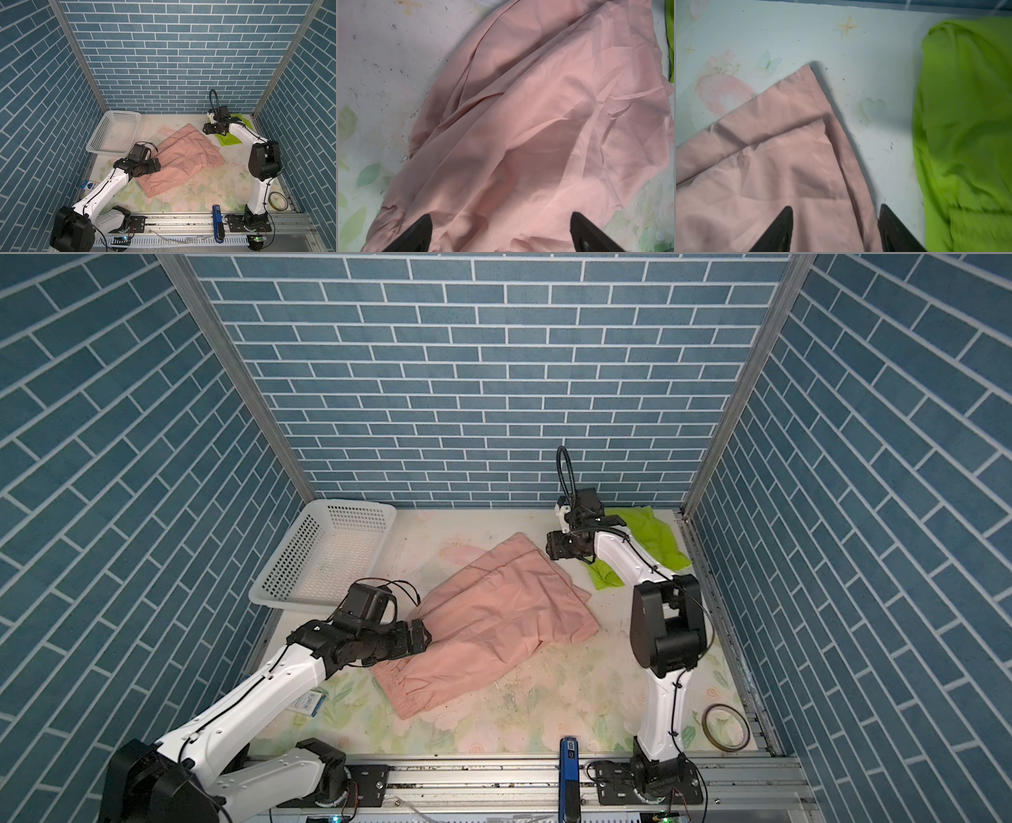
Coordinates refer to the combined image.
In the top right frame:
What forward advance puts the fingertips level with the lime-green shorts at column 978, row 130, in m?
~0.071 m.
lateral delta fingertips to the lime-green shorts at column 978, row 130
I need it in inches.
6.1 in right.
